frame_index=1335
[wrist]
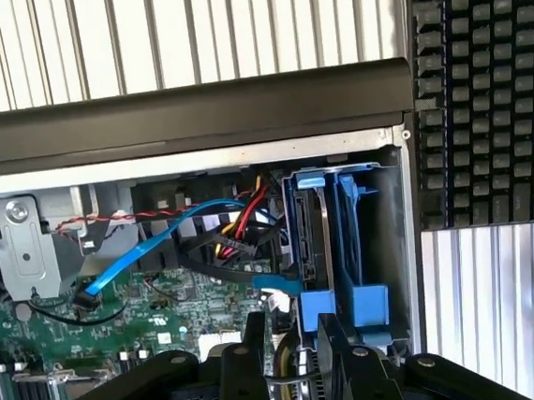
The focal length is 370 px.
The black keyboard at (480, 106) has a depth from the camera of 12.7 inches.
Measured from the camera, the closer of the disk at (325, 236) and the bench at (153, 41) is the disk.
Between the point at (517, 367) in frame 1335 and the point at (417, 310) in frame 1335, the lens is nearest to the point at (417, 310) in frame 1335.
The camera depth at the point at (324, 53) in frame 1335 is 14.1 inches.
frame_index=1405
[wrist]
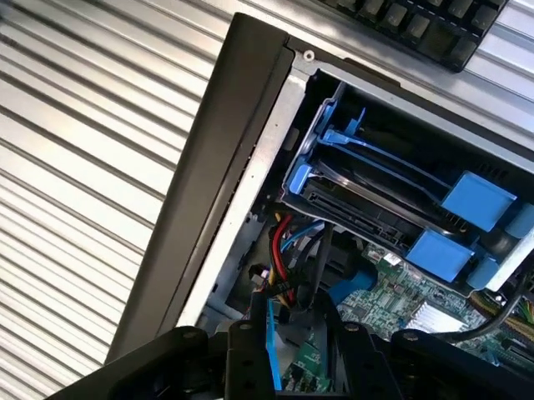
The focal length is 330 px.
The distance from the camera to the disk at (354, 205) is 6.8 inches.
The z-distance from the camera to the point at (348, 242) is 9.8 inches.
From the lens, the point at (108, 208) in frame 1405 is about 15.3 inches away.
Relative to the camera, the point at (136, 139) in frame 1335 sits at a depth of 8.1 inches.
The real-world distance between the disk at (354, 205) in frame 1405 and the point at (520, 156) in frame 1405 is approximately 2.9 inches.
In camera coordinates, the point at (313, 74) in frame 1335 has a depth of 7.9 inches.
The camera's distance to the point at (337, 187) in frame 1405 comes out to 6.8 inches.
